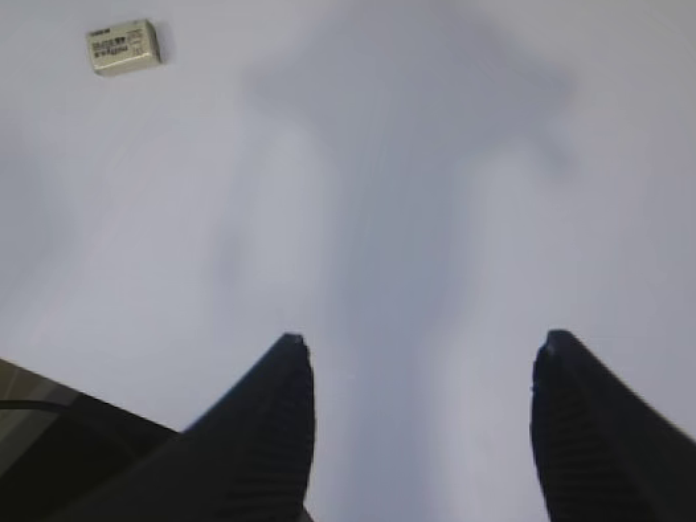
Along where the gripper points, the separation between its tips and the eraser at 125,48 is 25.0 cm.
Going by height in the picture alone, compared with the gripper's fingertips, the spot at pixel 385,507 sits lower.
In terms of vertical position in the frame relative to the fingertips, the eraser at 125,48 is further up.
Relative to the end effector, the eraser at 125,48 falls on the left.
